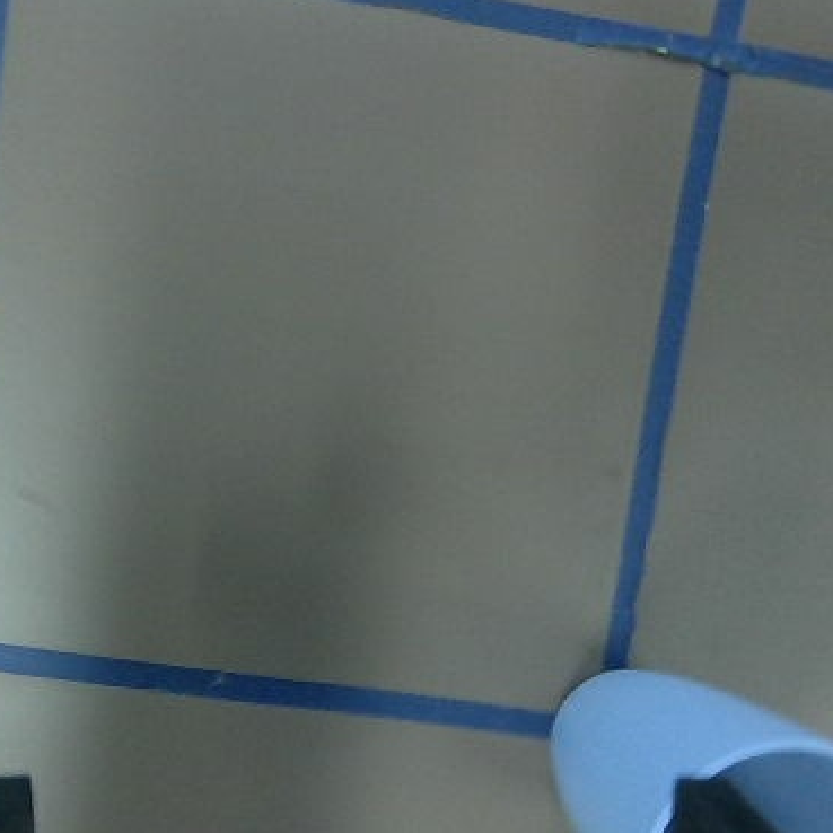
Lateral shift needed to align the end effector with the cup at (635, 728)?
Right by 10.3 cm.
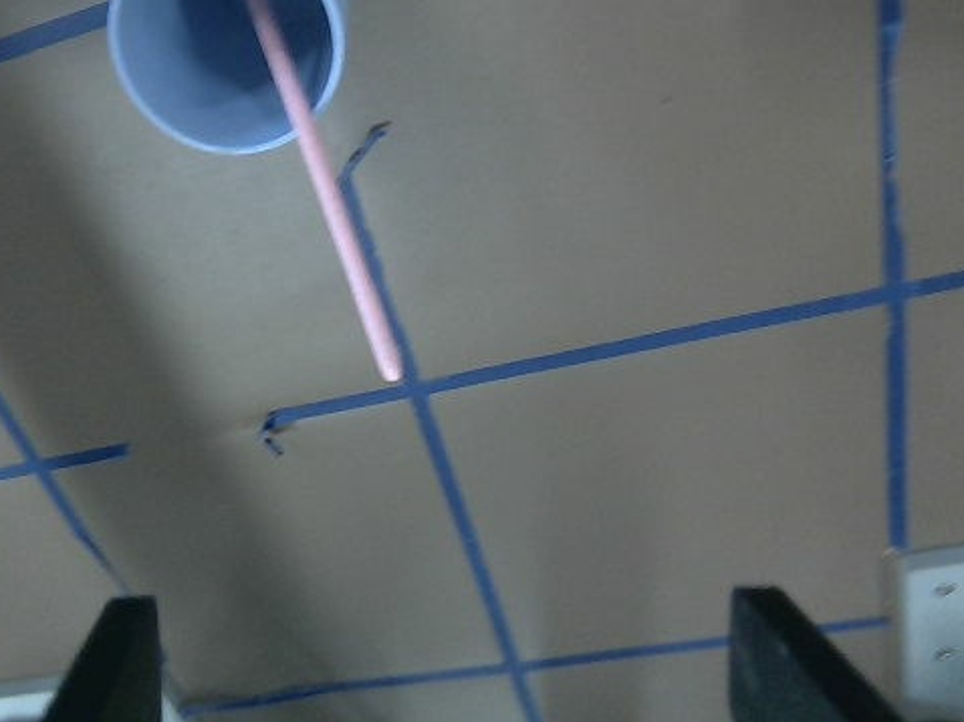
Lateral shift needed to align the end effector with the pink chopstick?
Left by 3.8 cm.
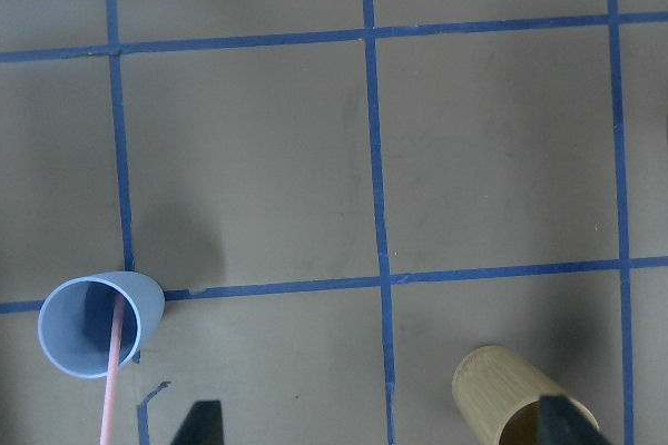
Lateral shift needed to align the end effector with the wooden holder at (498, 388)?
Right by 11.7 cm.
